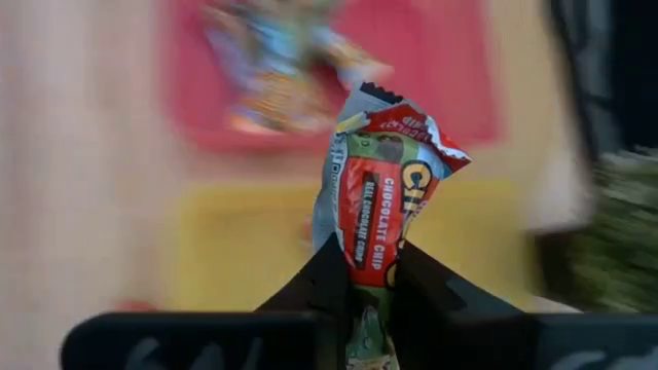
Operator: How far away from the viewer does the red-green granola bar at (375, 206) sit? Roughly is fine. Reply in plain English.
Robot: Along the camera's viewing axis, the red-green granola bar at (375, 206) is 8 centimeters out.
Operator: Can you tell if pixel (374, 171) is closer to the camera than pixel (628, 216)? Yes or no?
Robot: Yes.
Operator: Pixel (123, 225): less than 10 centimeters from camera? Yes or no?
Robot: No.
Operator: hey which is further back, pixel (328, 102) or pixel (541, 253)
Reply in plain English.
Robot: For pixel (328, 102) versus pixel (541, 253), the deeper object is pixel (541, 253).
